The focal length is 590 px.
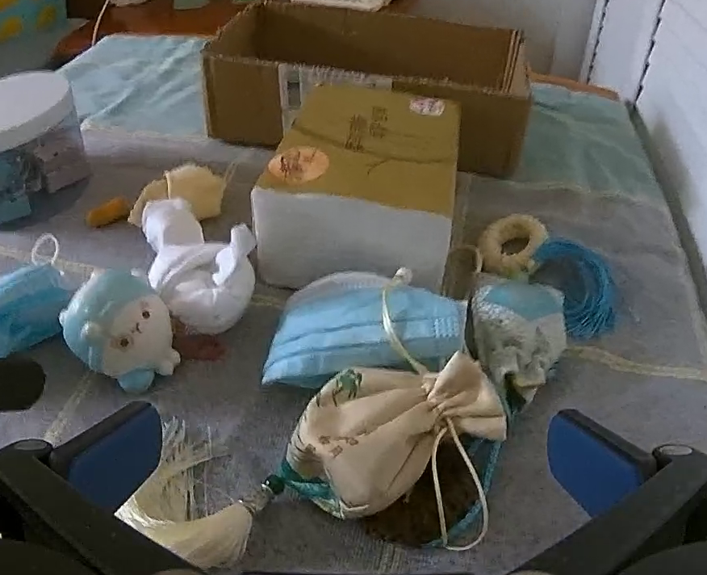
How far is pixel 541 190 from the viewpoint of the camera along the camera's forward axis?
0.39 meters

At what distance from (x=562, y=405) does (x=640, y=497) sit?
19.6cm

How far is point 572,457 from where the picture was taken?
0.388ft

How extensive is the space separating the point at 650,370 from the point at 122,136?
400mm

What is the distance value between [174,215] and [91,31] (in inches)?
26.70

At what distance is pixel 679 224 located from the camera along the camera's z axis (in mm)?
397

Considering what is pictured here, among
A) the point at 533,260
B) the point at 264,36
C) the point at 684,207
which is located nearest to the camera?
the point at 533,260

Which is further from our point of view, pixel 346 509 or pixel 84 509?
pixel 346 509

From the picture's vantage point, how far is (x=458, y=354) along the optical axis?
21.7 centimetres

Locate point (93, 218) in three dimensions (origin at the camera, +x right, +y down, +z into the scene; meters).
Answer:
(-0.161, -0.042, 0.345)

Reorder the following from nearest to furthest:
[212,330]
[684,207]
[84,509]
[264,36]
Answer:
1. [84,509]
2. [212,330]
3. [684,207]
4. [264,36]

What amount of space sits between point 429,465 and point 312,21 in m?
0.40

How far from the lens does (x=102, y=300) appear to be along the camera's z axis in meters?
0.24

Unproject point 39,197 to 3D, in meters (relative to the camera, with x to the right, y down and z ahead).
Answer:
(-0.211, -0.059, 0.362)

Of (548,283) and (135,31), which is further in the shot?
(135,31)

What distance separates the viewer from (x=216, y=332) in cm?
27.2

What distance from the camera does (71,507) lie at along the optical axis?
70 mm

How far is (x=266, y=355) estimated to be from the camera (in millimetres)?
278

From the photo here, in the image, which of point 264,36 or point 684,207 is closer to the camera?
point 684,207

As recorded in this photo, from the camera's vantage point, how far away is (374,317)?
25.0 cm

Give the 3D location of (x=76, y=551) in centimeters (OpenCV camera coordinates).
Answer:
(-3.3, 3.2, 6.1)

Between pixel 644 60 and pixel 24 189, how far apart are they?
0.57 meters

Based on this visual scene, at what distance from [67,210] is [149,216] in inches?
4.07
